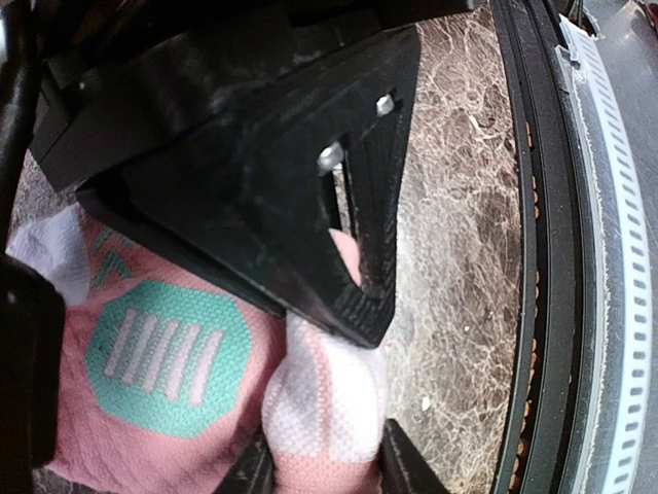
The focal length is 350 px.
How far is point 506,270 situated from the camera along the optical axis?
0.465 ft

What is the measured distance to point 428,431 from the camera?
11.8 centimetres

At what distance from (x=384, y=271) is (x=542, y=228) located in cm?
11.6

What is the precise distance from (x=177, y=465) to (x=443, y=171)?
0.494ft

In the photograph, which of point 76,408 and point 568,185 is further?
point 568,185

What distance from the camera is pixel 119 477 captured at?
79 mm

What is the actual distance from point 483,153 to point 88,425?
19.3cm

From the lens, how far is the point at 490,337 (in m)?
0.132

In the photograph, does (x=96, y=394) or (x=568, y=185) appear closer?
(x=96, y=394)

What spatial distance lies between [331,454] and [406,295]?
0.071 m

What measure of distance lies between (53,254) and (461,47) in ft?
0.741

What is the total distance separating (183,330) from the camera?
0.094m

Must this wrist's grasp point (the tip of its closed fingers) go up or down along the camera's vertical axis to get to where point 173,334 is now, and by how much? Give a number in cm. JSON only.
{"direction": "up", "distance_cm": 2.7}

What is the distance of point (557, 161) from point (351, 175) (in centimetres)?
16.7

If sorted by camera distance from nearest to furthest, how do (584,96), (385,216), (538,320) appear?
(385,216)
(538,320)
(584,96)

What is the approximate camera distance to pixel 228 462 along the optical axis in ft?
0.287

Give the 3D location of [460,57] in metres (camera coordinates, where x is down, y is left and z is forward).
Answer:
(-0.110, -0.080, 0.172)

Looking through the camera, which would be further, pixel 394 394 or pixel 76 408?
pixel 394 394

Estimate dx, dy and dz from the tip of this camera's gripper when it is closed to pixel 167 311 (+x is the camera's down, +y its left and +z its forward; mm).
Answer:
(-34, 47, 5)

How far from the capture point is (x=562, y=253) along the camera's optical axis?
151 millimetres

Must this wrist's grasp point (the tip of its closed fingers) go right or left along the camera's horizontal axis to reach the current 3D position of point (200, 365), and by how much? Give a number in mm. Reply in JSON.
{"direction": "left", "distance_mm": 35}

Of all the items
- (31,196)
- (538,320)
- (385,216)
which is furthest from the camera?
(538,320)

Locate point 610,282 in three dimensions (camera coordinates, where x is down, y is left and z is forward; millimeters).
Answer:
(19, -161, 150)

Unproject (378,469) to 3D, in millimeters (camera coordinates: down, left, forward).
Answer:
(56, -15, 77)

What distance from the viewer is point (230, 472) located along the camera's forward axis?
6.1 cm

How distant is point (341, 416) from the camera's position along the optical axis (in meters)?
0.073

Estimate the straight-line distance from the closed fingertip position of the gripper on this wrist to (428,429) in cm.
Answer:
5.1
